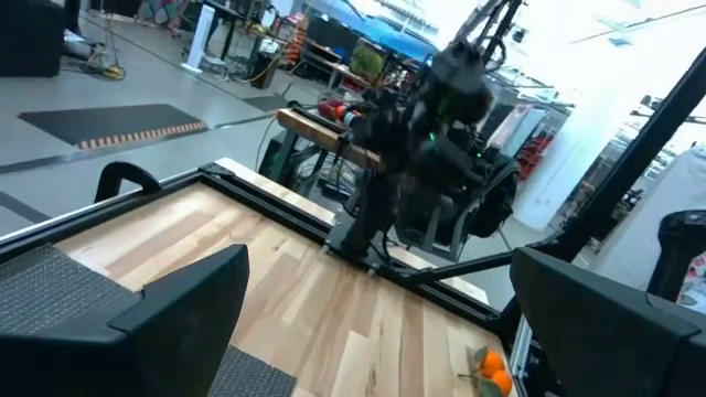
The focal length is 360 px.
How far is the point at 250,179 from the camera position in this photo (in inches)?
33.53

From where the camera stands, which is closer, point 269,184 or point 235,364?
point 235,364

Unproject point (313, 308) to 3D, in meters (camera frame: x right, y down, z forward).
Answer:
(-0.066, 0.171, 0.573)

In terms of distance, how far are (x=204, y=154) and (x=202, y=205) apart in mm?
2345

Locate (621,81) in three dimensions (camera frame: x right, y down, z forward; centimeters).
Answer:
(313.6, -141.8, 415.5)

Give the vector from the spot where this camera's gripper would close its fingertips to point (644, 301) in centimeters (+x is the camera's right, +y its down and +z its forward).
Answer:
(4.8, 0.1, -3.9)

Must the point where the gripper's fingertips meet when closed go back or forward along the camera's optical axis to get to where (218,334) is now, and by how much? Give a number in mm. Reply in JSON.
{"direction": "back", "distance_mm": 22}

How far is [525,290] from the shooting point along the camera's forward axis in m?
0.099

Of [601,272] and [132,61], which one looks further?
[132,61]

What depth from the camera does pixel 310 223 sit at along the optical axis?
31.31 inches

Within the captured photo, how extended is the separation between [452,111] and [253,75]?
5491 millimetres

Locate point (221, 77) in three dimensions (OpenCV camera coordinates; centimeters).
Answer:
(-194.0, -179.1, 514.5)

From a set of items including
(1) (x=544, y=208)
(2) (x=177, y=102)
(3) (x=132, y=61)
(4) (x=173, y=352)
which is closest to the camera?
(4) (x=173, y=352)

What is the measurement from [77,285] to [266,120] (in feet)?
13.742

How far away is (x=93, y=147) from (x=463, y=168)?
2552mm

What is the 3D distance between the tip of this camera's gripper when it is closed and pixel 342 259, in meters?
0.643

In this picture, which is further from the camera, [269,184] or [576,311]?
[269,184]

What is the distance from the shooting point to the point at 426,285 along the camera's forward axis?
2.520ft

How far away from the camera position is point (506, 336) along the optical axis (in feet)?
2.397

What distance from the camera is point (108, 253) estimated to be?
1.583ft

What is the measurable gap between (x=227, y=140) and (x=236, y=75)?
251.9 cm

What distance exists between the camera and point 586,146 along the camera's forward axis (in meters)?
4.434

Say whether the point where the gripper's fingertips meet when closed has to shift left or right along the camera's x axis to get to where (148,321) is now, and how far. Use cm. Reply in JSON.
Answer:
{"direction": "left", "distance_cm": 4.6}

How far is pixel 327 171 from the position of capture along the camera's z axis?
9.147ft

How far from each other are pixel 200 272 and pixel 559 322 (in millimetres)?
86

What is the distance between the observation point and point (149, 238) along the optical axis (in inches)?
21.35

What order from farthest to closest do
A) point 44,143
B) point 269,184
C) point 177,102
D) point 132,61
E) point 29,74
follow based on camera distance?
point 132,61
point 177,102
point 29,74
point 44,143
point 269,184
